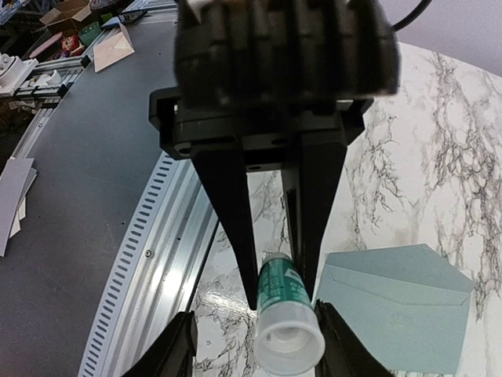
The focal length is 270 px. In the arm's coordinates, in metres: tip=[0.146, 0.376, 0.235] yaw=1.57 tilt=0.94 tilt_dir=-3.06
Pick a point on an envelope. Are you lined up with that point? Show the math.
Envelope: at (401, 298)
Spot straight below the gripper: (268, 319)
Error right in the image ≈ 0.167 m
Error up in the image ≈ 0.007 m
Image right, in the arm's axes = (cos(yaw), sin(yaw)) = (cos(1.57), sin(1.57)) = (0.001, 1.000)
Image up, in the arm's axes = (-sin(yaw), cos(yaw)) = (-1.000, 0.001)
Move = error right × image right + error up × image up = 0.167 × (0.001, 1.000) + 0.007 × (-1.000, 0.001) = (-0.007, 0.167) m
Target = tip + move = (0.146, 0.376) + (-0.007, 0.167) = (0.139, 0.543) m
Length of the move = √((-0.007)² + 0.167²) = 0.167 m
Lined up (within 0.02 m)? 0.167 ≥ 0.02, so no
